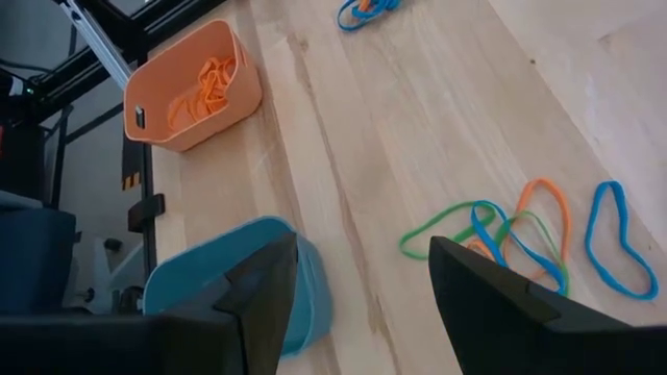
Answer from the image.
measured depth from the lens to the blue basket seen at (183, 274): 12.0 inches
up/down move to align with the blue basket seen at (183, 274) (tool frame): Down by 4.9 inches
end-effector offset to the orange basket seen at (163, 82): Left by 8.8 inches, up by 1.4 inches, forward by 13.2 inches
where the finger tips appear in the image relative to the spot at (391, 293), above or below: Above
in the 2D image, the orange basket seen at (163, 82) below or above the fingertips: Above
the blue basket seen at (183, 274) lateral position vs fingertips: Left by 5.8 inches
